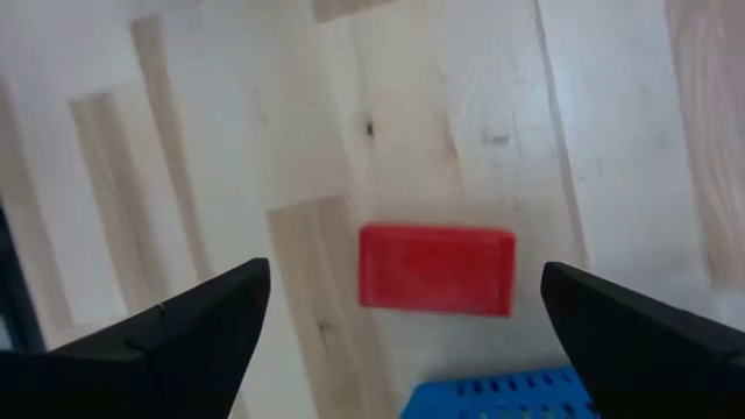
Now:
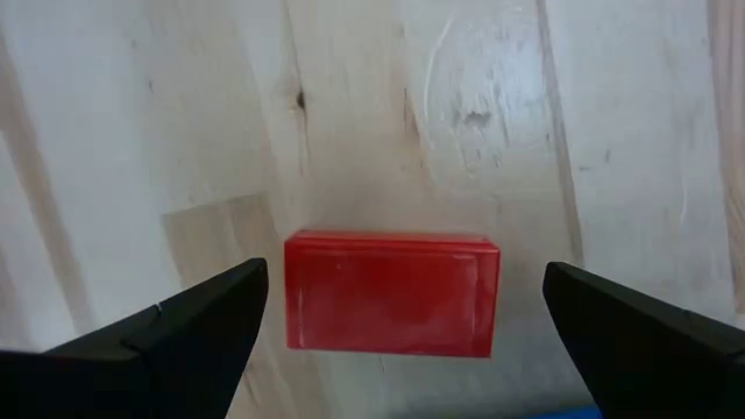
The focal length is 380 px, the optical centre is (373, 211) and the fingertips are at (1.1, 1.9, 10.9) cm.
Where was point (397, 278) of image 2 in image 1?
[438, 257]
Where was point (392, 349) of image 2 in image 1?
[434, 308]
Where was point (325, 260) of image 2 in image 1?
[386, 243]
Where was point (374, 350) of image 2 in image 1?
[421, 309]
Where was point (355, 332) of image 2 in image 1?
[407, 295]
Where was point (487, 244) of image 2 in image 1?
[506, 233]
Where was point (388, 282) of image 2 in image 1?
[432, 259]
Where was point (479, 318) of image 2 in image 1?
[499, 287]
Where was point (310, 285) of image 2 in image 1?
[375, 261]
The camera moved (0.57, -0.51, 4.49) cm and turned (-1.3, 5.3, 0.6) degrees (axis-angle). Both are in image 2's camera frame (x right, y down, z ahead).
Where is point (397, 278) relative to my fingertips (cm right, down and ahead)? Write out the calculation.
Same point in image 1: (438, 257)
Lens distortion: small
Corrected for the turn = (438, 257) rotated by (1.3, -5.3, -0.6) degrees = (403, 247)
Parallax in y = 247 - 278 = -31 px
Pixels from centre = 247 - 211 = 36 px
Depth = (focal length * move down - pixels from centre * move ahead) / parallax = (380 * (-0.51) - 36 * 4.49) / (-31) = (-193.8 - 161.64) / (-31) = -355.44 / (-31) = 11.5 cm
Right of the camera = (x - centre x) * depth / focal length = (397 - 373) * 11.5 / 380 = 0.7 cm
Down from the camera = (y - centre y) * depth / focal length = (278 - 211) * 11.5 / 380 = 2.0 cm
From the fingertips = (right, down, depth) - fingertips = (0.7, 2.0, 11.5) - (1.1, 1.9, 10.9) = (-0.4, 0.1, 0.6) cm
Is that point where the fingertips would close? yes
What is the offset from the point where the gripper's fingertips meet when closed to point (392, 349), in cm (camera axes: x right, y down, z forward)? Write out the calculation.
Same point in image 1: (434, 308)
Lens distortion: small
Corrected for the turn = (434, 308) rotated by (1.3, -5.3, -0.6) degrees = (399, 297)
Parallax in y = 297 - 349 = -52 px
Pixels from centre = 297 - 211 = 86 px
Depth = (focal length * move down - pixels from centre * move ahead) / parallax = (380 * (-0.51) - 86 * 4.49) / (-52) = (-193.8 - 386.14) / (-52) = -579.94 / (-52) = 11.2 cm
Right of the camera = (x - centre x) * depth / focal length = (392 - 373) * 11.2 / 380 = 0.6 cm
Down from the camera = (y - centre y) * depth / focal length = (349 - 211) * 11.2 / 380 = 4.1 cm
From the fingertips = (right, down, depth) - fingertips = (0.6, 4.1, 11.2) - (1.1, 1.9, 10.9) = (-0.5, 2.2, 0.3) cm
Is that point where the fingertips would close? no
